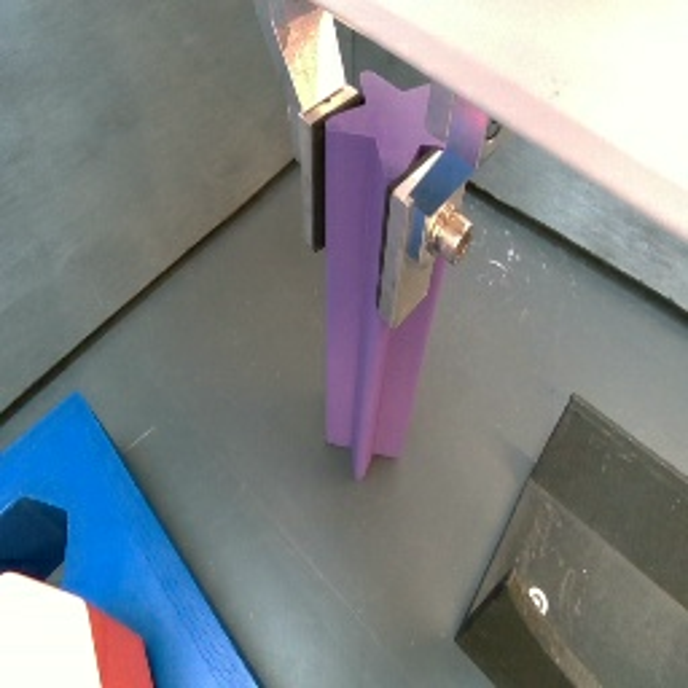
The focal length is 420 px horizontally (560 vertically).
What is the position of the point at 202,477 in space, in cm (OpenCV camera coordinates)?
(-7.4, 5.4, 23.4)

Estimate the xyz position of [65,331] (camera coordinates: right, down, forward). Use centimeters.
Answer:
(-16.9, -0.7, 26.1)

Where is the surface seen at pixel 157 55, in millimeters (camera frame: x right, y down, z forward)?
(-125, -153, 291)

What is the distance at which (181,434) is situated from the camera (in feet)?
0.808

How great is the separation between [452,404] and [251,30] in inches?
10.50

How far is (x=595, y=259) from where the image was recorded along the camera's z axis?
0.303m

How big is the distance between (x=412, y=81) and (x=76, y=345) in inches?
11.94

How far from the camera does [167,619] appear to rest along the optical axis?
15.5 cm

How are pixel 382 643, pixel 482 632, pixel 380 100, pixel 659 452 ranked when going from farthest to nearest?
1. pixel 659 452
2. pixel 382 643
3. pixel 482 632
4. pixel 380 100

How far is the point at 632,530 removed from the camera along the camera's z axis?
20.3 cm

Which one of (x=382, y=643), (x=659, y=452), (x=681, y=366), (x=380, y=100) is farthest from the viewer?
(x=681, y=366)

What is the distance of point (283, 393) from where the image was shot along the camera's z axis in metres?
0.259

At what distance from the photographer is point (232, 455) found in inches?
9.44

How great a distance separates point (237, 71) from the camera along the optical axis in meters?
0.326

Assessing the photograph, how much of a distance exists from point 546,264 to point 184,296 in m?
0.263

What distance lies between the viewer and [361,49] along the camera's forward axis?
0.383 metres

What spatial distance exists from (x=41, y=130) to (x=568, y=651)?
0.332 metres

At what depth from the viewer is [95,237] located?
0.271 m

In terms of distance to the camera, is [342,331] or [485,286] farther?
[485,286]

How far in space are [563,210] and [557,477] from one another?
16.3 cm

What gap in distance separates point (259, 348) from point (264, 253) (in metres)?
0.066

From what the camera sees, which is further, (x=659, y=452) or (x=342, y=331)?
(x=659, y=452)

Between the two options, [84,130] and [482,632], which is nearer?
[482,632]
